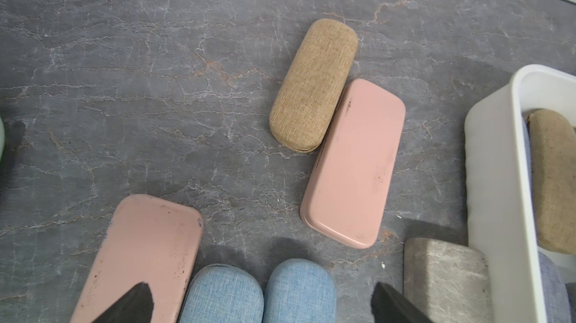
sensor-to-pink case at pixel (345, 197) distance = 8.8 in
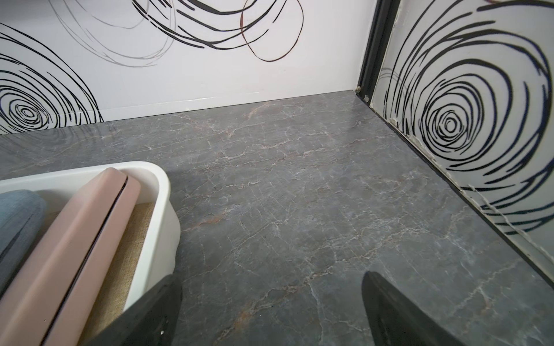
sensor-to-white storage box at pixel (56, 185) distance = 7.3 in
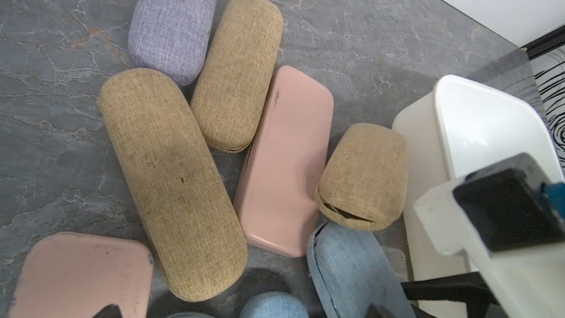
sensor-to-pink case at pixel (276, 209) distance = 8.1 in
